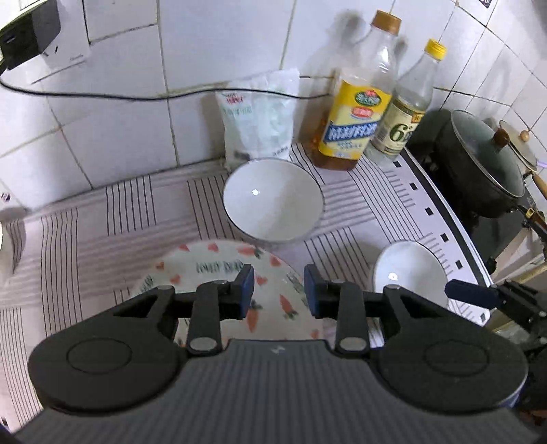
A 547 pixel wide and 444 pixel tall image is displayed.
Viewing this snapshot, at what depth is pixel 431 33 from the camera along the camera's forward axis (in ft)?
0.935

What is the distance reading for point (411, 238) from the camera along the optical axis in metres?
0.350

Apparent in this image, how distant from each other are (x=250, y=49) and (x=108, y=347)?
29.6 centimetres

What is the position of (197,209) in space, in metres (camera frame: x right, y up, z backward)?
(-0.102, 0.004, -0.323)

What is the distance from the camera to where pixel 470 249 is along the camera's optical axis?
35.9cm

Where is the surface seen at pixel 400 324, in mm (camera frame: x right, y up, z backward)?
(38, -34, -65)

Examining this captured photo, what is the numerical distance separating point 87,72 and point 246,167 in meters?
0.221

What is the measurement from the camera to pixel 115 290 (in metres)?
0.248

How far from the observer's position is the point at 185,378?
47 millimetres

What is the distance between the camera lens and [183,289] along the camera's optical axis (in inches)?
9.54

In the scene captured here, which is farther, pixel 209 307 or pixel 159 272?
pixel 159 272

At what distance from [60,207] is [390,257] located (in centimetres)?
46.6

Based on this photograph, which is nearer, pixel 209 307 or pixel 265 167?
pixel 209 307

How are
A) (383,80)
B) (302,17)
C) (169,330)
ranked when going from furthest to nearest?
1. (383,80)
2. (302,17)
3. (169,330)

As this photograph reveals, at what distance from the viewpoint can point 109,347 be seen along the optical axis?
0.051 meters

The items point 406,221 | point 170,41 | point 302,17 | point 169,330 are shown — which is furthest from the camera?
point 406,221

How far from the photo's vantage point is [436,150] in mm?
452

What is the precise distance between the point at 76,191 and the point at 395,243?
441 mm

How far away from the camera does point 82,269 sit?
0.250 meters

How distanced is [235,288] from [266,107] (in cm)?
24.2

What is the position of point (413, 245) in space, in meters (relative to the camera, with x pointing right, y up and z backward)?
(0.169, -0.040, -0.278)

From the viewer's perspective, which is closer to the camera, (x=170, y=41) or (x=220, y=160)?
(x=170, y=41)

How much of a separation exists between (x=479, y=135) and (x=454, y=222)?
0.221 m
